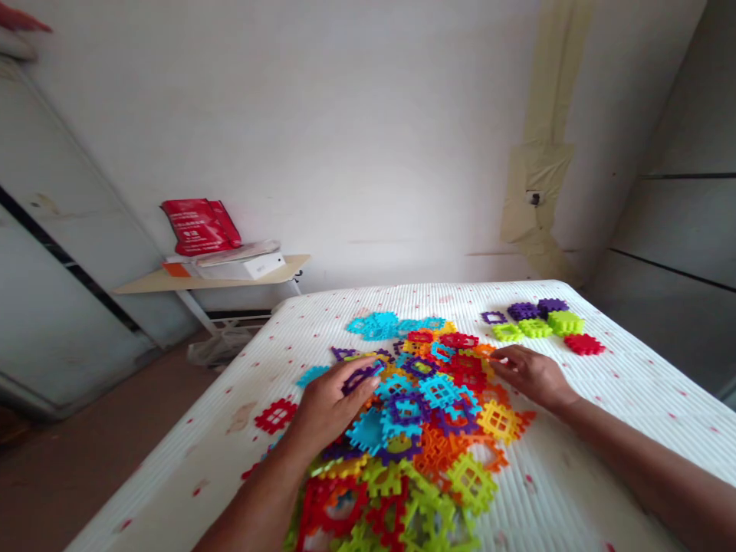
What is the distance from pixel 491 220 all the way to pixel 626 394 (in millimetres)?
1084

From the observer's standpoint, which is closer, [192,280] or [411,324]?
[411,324]

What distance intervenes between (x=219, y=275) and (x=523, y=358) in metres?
1.342

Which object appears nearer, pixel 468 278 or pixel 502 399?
pixel 502 399

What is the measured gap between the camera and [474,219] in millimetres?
1178

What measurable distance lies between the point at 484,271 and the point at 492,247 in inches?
7.55

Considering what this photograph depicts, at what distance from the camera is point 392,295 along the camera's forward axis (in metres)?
0.712

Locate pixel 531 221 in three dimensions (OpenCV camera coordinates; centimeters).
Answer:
(83.2, -37.1, 109.9)

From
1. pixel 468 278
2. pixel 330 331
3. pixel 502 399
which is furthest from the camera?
pixel 468 278

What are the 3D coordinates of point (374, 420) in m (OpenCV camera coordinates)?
(0.010, 0.250, 0.323)

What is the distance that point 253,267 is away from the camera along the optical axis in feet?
3.909

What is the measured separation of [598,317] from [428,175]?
41.79 inches

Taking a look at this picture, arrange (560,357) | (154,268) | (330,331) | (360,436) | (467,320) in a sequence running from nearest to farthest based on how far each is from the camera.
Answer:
1. (360,436)
2. (560,357)
3. (467,320)
4. (330,331)
5. (154,268)

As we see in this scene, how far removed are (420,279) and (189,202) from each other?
4.059ft

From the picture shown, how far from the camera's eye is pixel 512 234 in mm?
1162

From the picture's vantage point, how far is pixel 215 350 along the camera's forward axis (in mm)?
1454

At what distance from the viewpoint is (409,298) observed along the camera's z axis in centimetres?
67.7

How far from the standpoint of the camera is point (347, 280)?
1541 mm

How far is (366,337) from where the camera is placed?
0.555 meters

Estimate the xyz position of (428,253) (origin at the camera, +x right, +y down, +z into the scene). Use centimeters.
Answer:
(34.6, -17.3, 135.1)

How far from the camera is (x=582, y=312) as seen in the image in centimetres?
49.2

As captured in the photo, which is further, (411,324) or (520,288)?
(520,288)

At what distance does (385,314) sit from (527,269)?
1.135 metres
